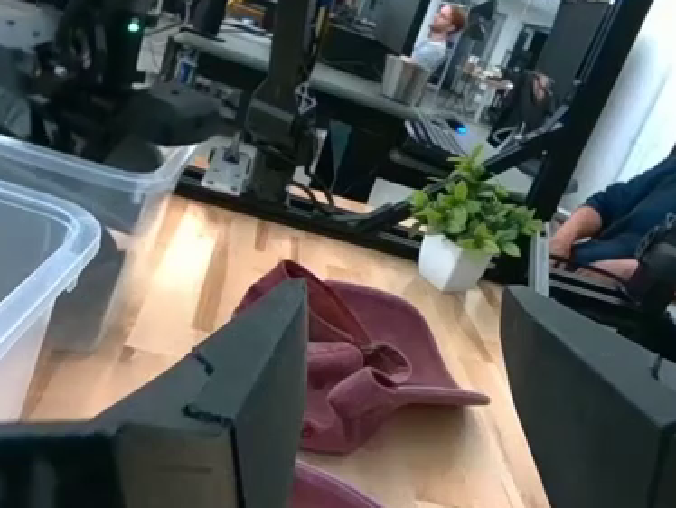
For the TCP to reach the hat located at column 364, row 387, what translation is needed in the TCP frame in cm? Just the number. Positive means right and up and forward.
(-0.8, -19.3, 23.1)

